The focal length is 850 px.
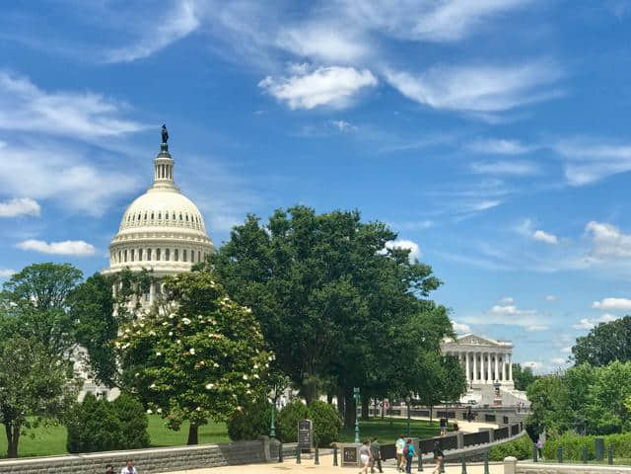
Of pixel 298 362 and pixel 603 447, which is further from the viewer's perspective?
pixel 298 362

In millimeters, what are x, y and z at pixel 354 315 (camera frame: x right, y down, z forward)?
(2729, 5493, 59500)

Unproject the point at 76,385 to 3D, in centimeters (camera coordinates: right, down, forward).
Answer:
(-1067, 662, 3791)

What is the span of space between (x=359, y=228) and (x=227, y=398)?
2721 cm

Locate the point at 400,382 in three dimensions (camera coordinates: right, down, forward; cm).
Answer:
(707, 1205, 7038)

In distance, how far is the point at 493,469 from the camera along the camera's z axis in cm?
4144

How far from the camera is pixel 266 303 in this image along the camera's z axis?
5781cm

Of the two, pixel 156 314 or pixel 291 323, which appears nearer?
pixel 156 314

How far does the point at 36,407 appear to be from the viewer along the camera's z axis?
36094mm

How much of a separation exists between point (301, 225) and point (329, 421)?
18.6m

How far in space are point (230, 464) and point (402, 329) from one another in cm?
2606

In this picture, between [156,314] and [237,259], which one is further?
[237,259]

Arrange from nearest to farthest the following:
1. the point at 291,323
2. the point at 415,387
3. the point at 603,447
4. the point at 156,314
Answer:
the point at 603,447, the point at 156,314, the point at 291,323, the point at 415,387

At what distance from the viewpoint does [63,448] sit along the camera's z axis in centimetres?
4281

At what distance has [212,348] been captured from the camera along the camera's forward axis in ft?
137

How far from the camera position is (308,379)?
59.5 metres

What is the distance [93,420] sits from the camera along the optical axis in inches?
1436

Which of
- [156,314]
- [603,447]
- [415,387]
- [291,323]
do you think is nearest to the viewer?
[603,447]

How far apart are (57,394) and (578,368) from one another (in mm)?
40367

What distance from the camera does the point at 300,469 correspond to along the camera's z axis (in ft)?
126

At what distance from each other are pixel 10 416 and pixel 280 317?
25647 millimetres

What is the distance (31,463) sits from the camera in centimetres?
3031

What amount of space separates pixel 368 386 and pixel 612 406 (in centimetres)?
1973
